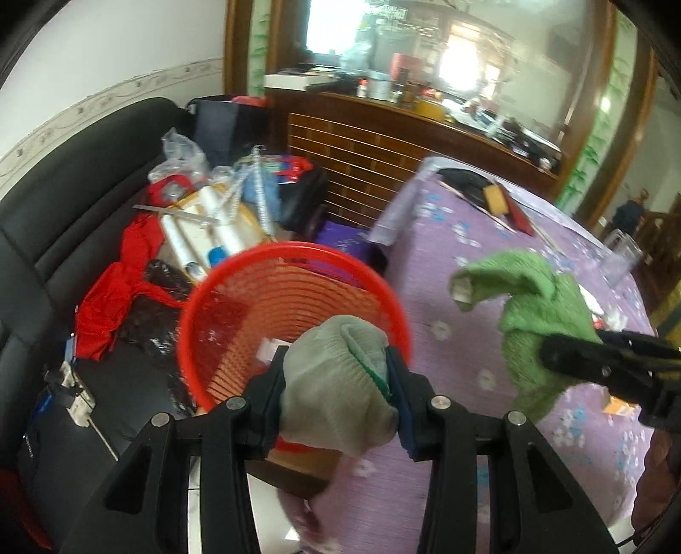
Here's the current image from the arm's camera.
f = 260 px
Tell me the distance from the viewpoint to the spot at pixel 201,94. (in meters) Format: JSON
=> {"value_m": 0.959}
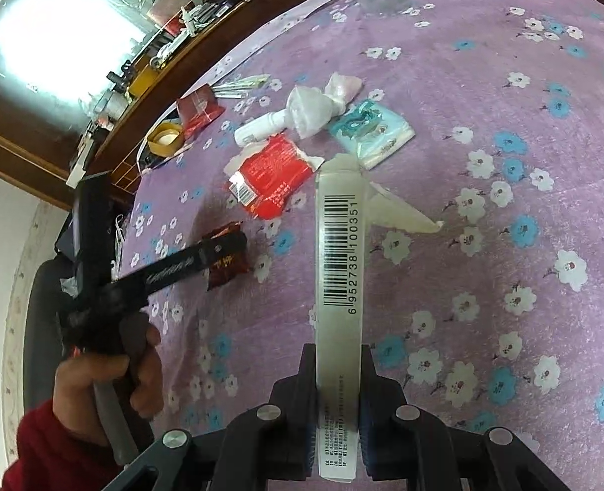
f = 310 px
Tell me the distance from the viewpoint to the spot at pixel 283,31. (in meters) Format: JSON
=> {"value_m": 0.541}
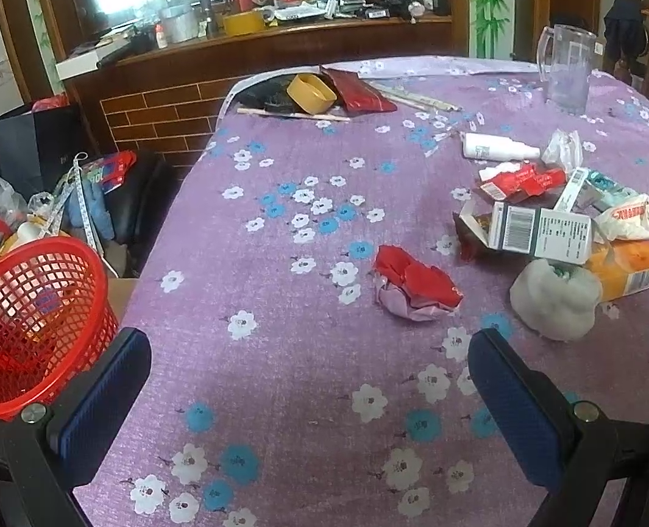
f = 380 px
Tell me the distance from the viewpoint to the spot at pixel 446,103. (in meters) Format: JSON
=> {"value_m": 0.555}
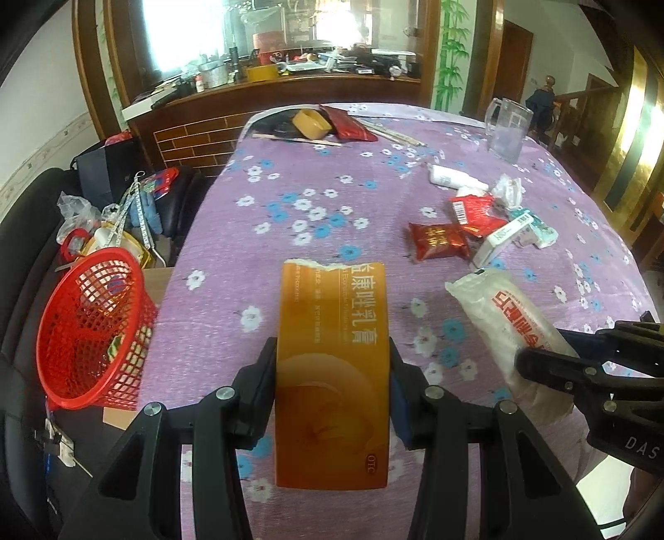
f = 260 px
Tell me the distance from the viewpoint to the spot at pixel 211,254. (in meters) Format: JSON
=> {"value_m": 0.276}
